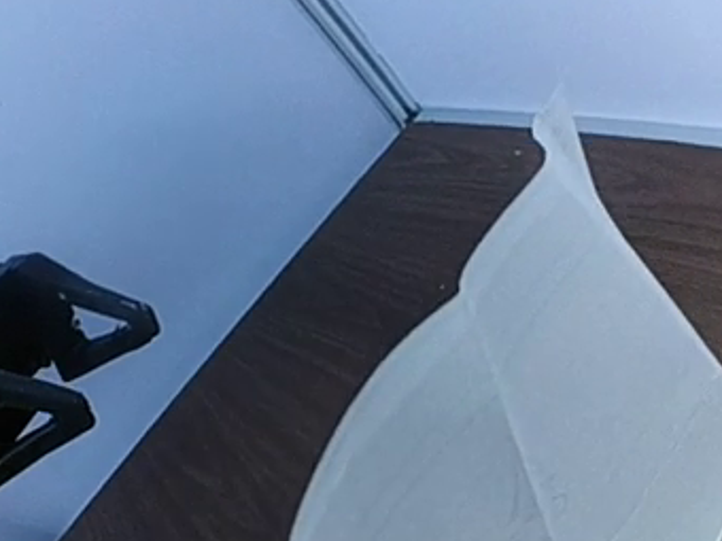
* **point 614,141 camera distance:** 23 in
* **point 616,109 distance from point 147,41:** 18 in
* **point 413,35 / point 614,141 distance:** 10 in
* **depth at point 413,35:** 29 in
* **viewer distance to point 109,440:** 29 in
